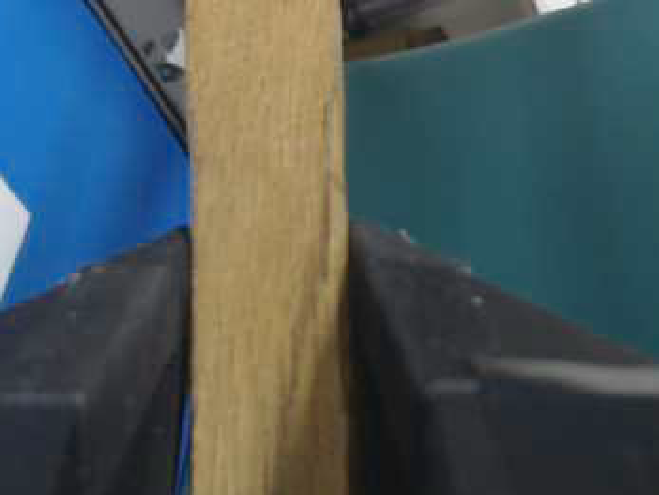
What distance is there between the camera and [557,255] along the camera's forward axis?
1.914ft

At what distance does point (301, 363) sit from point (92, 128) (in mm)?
483

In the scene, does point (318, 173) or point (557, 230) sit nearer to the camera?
point (318, 173)

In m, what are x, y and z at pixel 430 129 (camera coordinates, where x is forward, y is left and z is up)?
(0.678, -0.055, 0.065)

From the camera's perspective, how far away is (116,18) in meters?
0.644

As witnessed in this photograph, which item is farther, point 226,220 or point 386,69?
point 386,69

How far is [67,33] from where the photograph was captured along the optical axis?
604mm

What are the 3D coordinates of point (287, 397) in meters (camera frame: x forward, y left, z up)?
(0.133, 0.005, -0.016)

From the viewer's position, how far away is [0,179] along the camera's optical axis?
50.1 centimetres

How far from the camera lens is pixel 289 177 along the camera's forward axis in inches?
5.55

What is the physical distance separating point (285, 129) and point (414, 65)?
591 millimetres

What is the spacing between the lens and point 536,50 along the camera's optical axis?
68.4 cm

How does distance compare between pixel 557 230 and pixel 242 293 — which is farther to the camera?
pixel 557 230

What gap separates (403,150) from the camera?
67.7 centimetres

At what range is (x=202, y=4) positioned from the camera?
0.149m

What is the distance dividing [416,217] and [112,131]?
0.161 meters

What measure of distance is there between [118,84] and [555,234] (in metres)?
0.237

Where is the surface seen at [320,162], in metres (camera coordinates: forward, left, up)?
(0.141, 0.001, 0.010)

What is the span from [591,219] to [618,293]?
0.048 m

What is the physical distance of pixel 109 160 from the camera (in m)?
0.604

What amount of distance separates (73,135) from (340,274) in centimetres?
46.0
